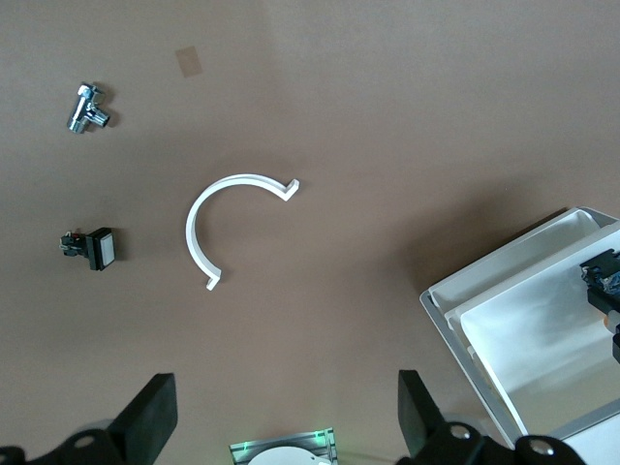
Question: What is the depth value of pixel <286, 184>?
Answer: around 504 mm

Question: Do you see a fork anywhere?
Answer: no

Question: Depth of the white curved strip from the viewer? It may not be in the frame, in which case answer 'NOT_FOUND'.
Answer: around 504 mm

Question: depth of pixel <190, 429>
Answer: around 660 mm

